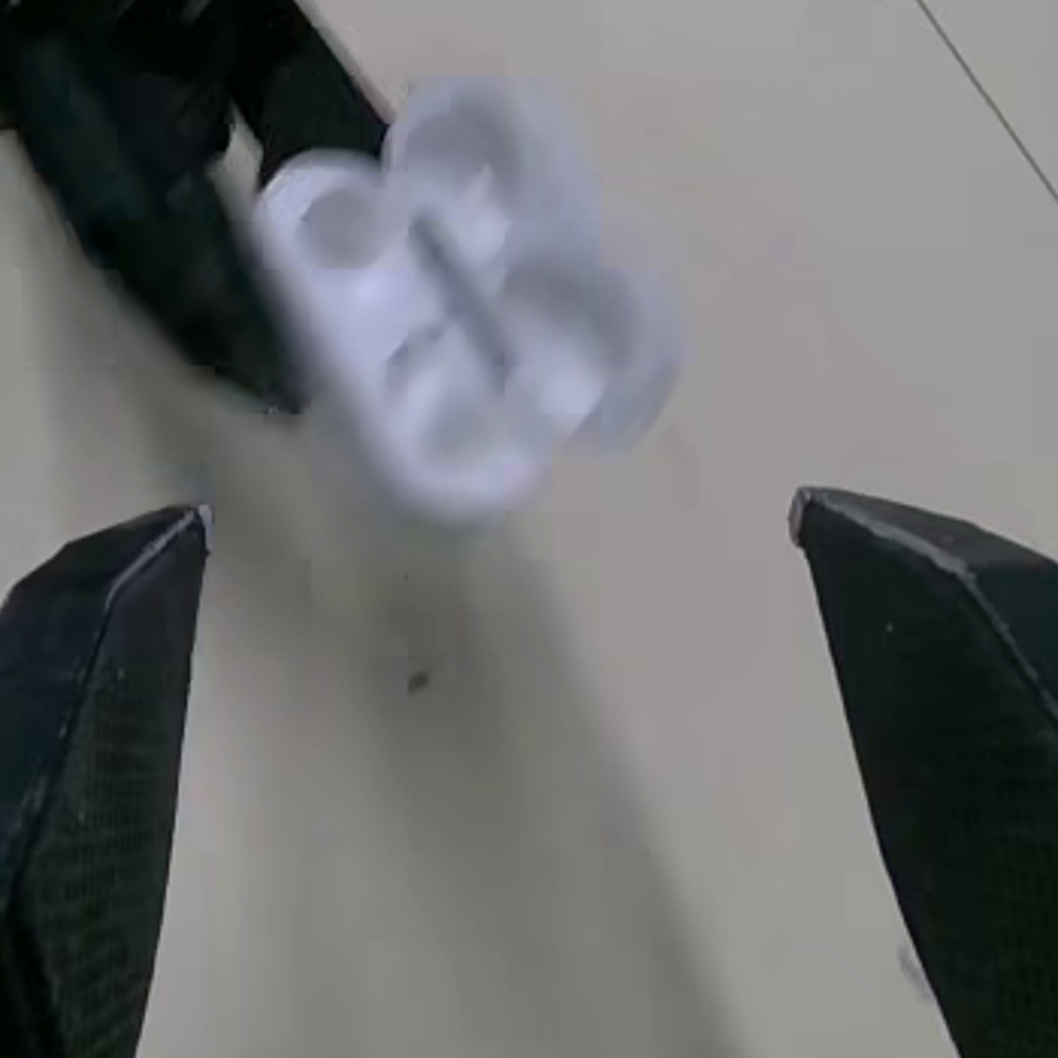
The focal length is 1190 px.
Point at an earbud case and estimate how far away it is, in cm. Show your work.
Location: (451, 312)
Endpoints: (320, 382), (599, 218)
Size in pixels = sqrt((599 - 320)^2 + (382 - 218)^2) = 324 px
Real size ≈ 4.2 cm
Distance from the camera = focal length * real size / size in pixels = 1190 * 4.2 / 324 = 15.4 cm
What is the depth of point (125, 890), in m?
0.076
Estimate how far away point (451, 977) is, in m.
0.208
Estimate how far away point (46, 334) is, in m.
0.271
